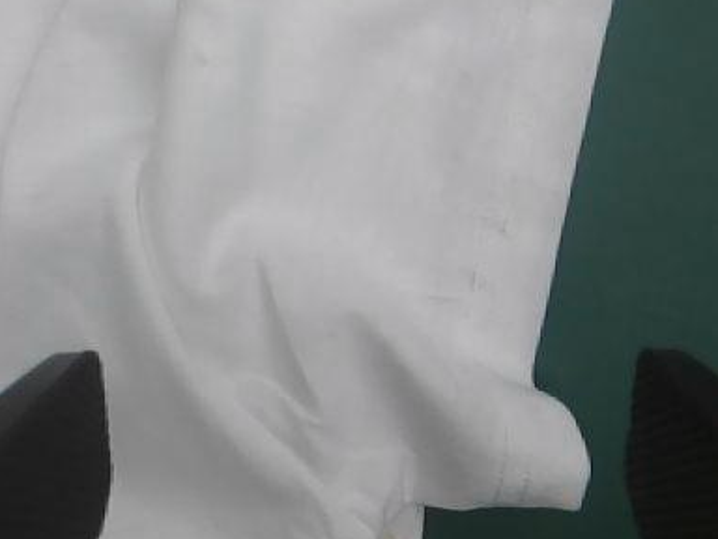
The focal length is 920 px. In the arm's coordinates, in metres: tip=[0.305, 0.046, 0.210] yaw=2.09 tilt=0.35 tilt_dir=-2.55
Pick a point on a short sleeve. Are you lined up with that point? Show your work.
Short sleeve: pixel (505, 141)
Where the gripper would land: (366, 287)
Offset right in the image ≈ 0.037 m
Offset up in the image ≈ 0.040 m
Image right, in the arm's axes = (cos(yaw), sin(yaw)) = (cos(2.09), sin(2.09)) = (-0.496, 0.868)
Image up, in the arm's axes = (-sin(yaw), cos(yaw)) = (-0.868, -0.496)
Move = offset right × image right + offset up × image up = 0.037 × (-0.496, 0.868) + 0.040 × (-0.868, -0.496) = (-0.053, 0.012) m
Target = tip + move = (0.305, 0.046) + (-0.053, 0.012) = (0.252, 0.058) m
Length of the move = √((-0.053)² + 0.012²) = 0.054 m
Lined up (within 0.02 m)? 0.054 ≥ 0.02, so no
